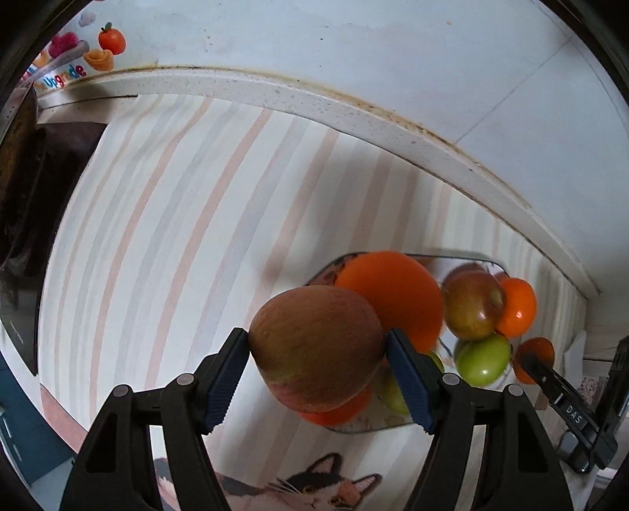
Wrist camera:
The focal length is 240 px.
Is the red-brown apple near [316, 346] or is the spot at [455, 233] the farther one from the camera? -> The spot at [455, 233].
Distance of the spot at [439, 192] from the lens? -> 9.6 inches.
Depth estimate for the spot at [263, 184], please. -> 8.6 inches.
